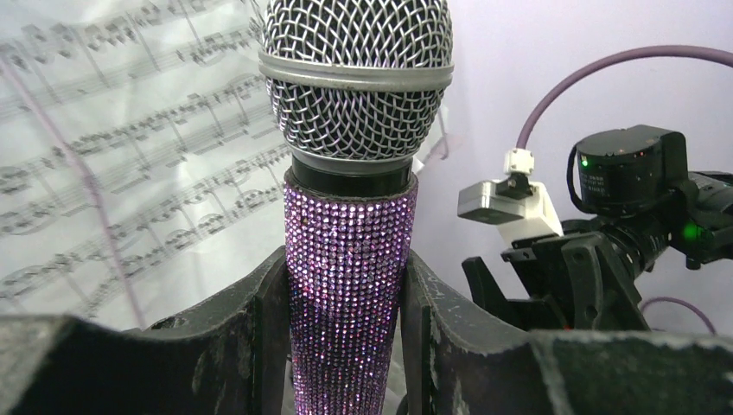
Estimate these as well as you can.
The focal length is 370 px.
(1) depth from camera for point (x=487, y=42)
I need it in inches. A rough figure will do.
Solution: I'd say 24 inches.
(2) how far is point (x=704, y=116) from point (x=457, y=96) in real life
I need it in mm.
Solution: roughly 360 millimetres
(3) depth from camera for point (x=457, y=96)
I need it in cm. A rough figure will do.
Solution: 67 centimetres, roughly.
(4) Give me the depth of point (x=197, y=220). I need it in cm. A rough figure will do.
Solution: About 20 centimetres.
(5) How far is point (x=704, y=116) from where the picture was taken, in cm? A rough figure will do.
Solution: Roughly 54 centimetres.
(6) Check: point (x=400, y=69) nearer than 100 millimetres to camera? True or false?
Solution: true
